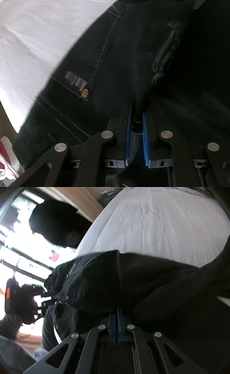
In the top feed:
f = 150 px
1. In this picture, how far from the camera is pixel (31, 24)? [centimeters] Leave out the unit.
44.7
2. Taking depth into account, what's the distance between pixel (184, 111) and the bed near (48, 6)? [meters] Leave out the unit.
0.555
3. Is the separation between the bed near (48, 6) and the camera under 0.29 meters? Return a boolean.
False
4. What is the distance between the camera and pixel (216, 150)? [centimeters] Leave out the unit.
6.5
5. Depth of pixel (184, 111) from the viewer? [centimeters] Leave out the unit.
20.5
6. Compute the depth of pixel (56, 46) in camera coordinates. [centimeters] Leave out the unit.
36.2
